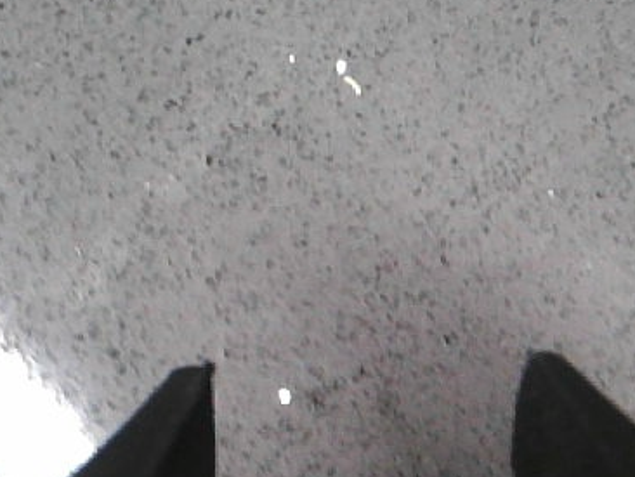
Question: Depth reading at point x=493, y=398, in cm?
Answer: Point x=493, y=398 sits about 27.4 cm away.

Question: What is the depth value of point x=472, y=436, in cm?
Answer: The camera is 27.2 cm from point x=472, y=436.

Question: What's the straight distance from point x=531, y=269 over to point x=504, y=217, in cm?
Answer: Straight line: 2.0 cm.

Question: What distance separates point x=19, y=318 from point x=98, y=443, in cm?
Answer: roughly 4.4 cm

